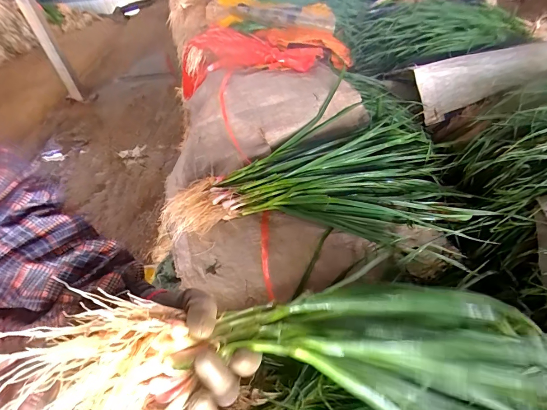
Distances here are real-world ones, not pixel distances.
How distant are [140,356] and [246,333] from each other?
0.086 m

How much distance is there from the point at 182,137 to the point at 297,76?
1.335 metres

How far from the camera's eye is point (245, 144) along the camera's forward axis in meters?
0.790

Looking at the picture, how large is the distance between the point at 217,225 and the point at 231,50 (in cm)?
65.6

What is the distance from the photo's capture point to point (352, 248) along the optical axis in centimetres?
60.5

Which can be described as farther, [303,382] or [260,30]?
[260,30]

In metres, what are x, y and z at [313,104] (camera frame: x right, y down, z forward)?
(0.101, -0.254, 0.804)

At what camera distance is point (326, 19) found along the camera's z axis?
109.9 centimetres

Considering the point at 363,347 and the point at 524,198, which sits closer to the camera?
the point at 363,347

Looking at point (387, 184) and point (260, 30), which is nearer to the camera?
point (387, 184)

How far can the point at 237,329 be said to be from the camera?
28.6 cm

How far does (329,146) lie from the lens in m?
0.686

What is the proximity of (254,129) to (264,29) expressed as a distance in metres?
0.532

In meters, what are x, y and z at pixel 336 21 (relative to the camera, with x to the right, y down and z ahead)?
(0.220, -0.637, 1.109)

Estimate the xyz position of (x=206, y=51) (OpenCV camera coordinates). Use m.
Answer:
(-0.232, -0.535, 1.120)

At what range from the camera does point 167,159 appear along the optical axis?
1.961m

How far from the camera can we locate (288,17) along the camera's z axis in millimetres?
1052

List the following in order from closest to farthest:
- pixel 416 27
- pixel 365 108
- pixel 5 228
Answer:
pixel 5 228
pixel 365 108
pixel 416 27

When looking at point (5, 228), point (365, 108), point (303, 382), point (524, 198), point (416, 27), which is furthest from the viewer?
point (416, 27)

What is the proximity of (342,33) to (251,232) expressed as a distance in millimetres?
839

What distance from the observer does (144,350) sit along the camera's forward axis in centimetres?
24.5

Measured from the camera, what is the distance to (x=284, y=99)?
2.727 ft

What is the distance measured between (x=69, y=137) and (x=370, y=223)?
224.3 cm
